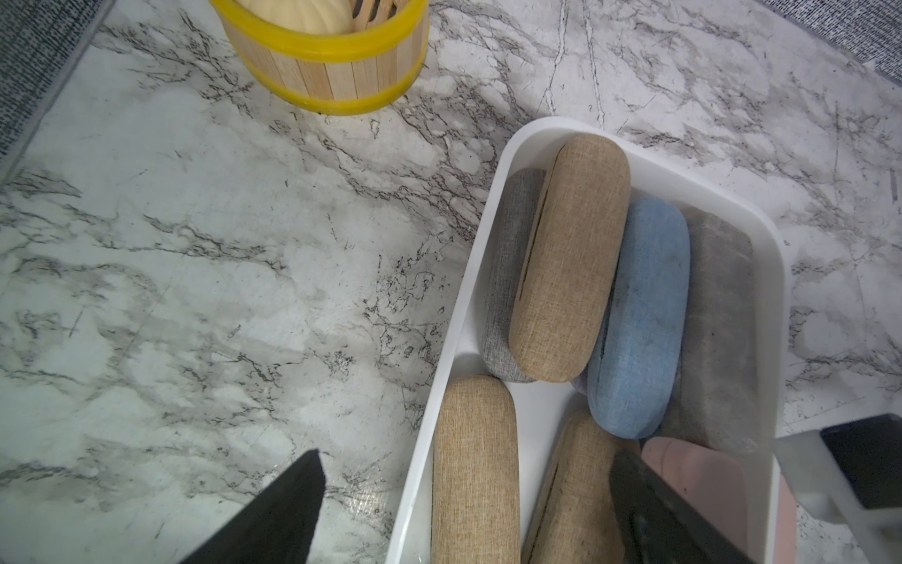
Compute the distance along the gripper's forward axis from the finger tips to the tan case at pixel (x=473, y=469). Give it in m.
The tan case at pixel (x=473, y=469) is 0.071 m ahead.
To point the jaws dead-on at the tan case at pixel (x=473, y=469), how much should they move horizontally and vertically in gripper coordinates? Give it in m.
The sideways and vertical offset from the gripper's axis to the tan case at pixel (x=473, y=469) is 0.009 m right and 0.105 m down.
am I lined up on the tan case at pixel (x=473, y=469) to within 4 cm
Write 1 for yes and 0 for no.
0
